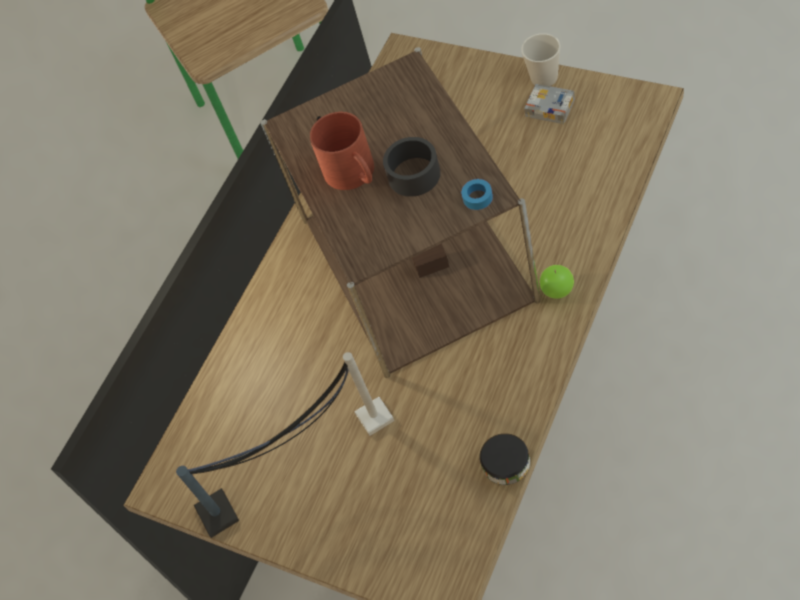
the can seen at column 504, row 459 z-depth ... 2.00 m
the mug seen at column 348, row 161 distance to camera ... 1.96 m
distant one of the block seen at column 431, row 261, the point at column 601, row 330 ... the point at column 601, row 330
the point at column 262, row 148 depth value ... 2.43 m
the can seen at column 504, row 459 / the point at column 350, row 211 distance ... 0.50 m
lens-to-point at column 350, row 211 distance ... 1.99 m
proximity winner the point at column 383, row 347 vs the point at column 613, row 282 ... the point at column 383, row 347
